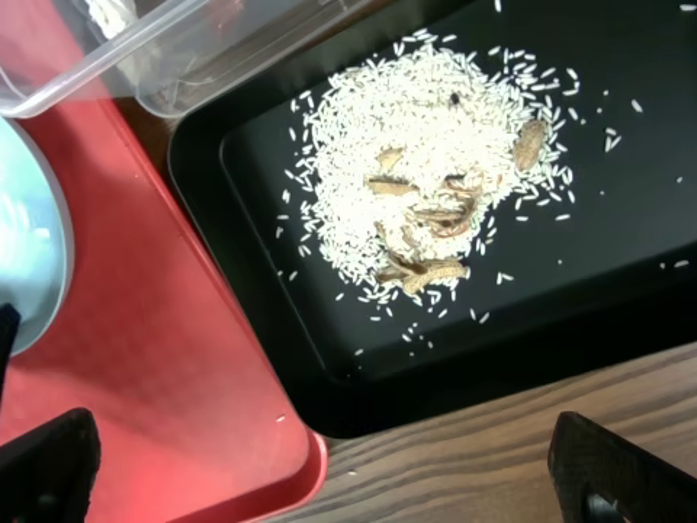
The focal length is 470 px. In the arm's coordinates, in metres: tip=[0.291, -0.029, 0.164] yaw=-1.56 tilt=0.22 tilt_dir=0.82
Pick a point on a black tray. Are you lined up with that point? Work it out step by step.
Black tray: pixel (587, 313)
Spot straight below the gripper: (374, 240)
Error right in the image: about 0.114 m
Error up in the image: about -0.034 m
Image right, in the arm's axes = (cos(yaw), sin(yaw)) = (cos(-1.56), sin(-1.56)) = (0.011, -1.000)
Image up, in the arm's axes = (-sin(yaw), cos(yaw)) = (1.000, 0.011)
Move = error right * image right + error up * image up = 0.114 * (0.011, -1.000) + (-0.034) * (1.000, 0.011) = (-0.033, -0.114) m
Target = tip + move = (0.291, -0.029) + (-0.033, -0.114) = (0.258, -0.143) m
Length of the move = sqrt((-0.033)^2 + (-0.114)^2) = 0.119 m
Lined up (within 0.02 m)? 0.119 >= 0.02, so no
